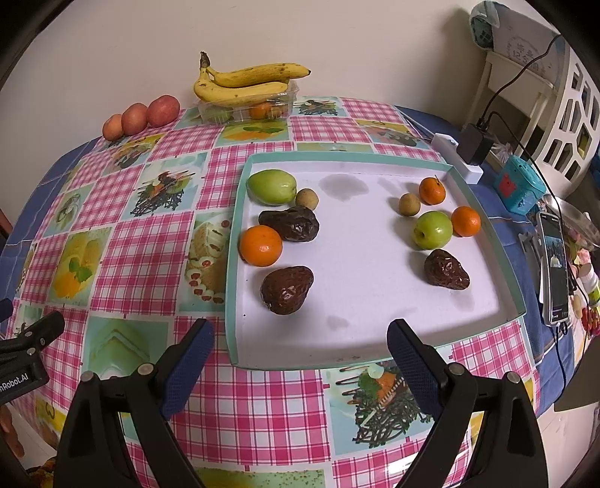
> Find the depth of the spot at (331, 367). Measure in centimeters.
About 15.2 centimeters.
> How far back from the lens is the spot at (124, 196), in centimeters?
About 26.6 centimeters.
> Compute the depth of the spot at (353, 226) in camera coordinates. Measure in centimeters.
About 23.3 centimeters.
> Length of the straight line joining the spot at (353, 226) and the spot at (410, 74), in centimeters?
About 50.3 centimeters.
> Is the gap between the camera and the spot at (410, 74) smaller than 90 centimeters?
Yep.
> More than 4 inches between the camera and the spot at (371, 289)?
Yep.
